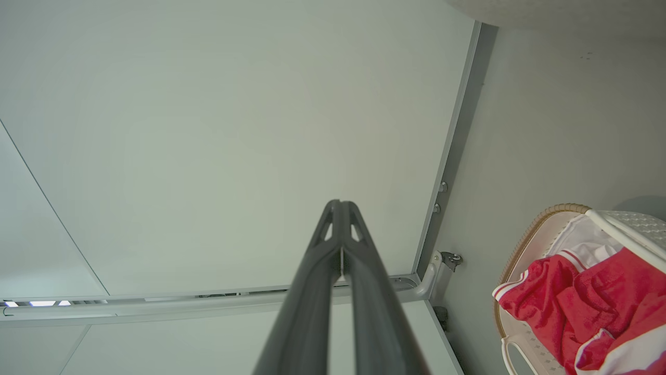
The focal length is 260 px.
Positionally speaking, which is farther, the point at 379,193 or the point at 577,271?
the point at 379,193

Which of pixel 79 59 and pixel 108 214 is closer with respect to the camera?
pixel 79 59

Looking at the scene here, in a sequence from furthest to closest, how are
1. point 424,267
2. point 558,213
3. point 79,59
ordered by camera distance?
point 424,267 > point 79,59 > point 558,213

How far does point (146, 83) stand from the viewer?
61.5cm

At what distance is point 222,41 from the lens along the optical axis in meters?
0.595

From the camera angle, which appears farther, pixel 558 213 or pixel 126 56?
pixel 126 56

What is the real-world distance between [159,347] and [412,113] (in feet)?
3.510

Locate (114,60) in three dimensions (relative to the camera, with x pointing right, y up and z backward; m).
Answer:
(-0.518, 0.345, -0.575)

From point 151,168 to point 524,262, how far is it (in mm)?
942

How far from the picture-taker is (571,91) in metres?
0.480

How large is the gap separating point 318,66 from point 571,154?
1.934 ft

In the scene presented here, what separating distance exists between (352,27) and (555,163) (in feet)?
1.790

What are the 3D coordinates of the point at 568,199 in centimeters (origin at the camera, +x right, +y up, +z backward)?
(47.2, 1.4, -49.9)

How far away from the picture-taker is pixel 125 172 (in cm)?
72.7

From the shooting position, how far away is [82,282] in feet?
2.887

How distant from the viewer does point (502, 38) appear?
0.645 meters

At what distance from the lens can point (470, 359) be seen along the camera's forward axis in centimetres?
85.4

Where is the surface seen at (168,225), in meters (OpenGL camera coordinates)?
(-0.556, -0.064, -0.850)

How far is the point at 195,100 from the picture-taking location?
657mm

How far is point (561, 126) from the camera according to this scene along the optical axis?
508mm

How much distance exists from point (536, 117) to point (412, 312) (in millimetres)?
735

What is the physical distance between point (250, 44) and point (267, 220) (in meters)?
0.526

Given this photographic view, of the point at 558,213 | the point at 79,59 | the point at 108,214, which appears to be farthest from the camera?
the point at 108,214
